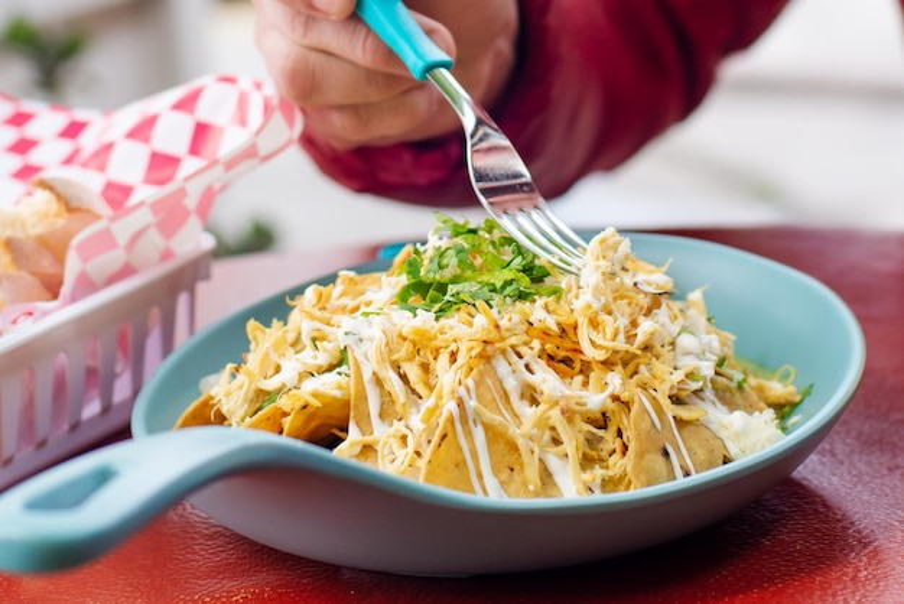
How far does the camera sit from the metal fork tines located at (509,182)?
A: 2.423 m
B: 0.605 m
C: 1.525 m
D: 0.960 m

B: 0.605 m

